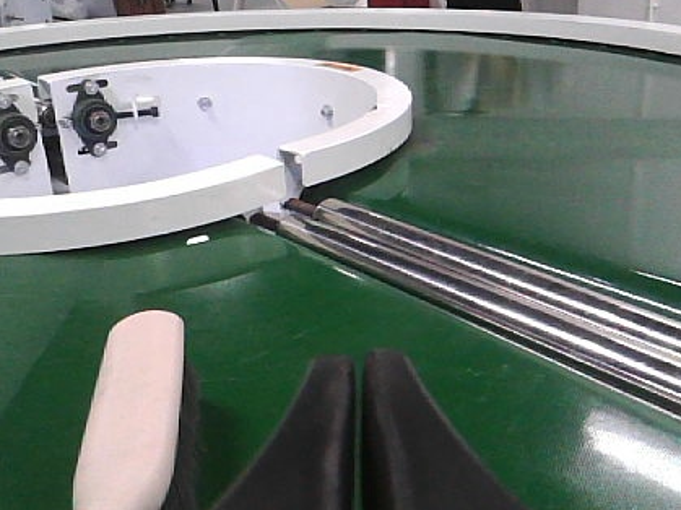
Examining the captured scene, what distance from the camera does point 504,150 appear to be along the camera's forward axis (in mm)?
824

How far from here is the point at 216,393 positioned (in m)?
0.445

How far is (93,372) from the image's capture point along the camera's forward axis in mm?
470

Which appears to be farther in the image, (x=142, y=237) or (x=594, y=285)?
(x=142, y=237)

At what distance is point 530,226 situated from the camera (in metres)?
0.638

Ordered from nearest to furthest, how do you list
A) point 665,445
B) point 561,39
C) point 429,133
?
point 665,445 < point 429,133 < point 561,39

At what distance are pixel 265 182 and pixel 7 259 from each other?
0.683ft

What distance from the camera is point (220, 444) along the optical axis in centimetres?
40.6

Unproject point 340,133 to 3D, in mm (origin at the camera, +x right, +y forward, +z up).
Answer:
(0, 756, 115)

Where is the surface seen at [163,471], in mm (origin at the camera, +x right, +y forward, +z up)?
(-65, 301, -79)

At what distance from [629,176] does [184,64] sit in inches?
26.10

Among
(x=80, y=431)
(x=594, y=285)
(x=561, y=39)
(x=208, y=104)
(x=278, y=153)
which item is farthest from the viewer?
(x=561, y=39)

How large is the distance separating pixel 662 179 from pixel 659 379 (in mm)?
336

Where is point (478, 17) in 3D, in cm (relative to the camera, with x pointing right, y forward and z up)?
(26.2, 150.0, 45.2)

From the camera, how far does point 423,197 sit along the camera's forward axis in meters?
0.711

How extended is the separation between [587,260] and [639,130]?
1.122 ft

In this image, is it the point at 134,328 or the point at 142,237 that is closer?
the point at 134,328

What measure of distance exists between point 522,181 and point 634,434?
37.5 centimetres

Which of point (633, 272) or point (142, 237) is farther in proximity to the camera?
point (142, 237)

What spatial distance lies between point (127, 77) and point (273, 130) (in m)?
0.219

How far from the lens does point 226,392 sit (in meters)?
0.446

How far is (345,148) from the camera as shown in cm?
73.6

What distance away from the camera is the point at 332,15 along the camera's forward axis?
1648 mm
